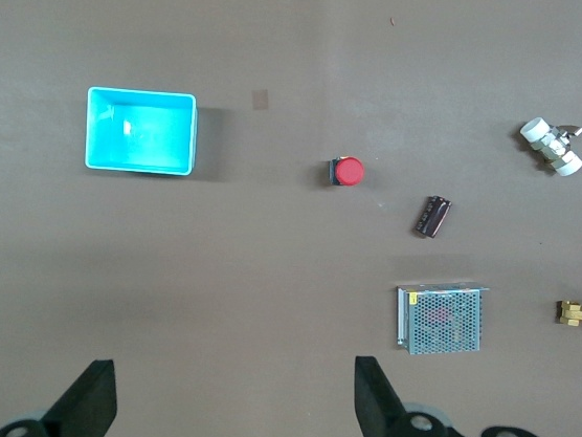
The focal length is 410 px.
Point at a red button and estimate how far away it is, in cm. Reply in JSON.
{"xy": [349, 172], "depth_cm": 55.1}
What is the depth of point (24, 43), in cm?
60.1
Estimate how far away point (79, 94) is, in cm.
61.1
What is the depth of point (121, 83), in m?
0.610
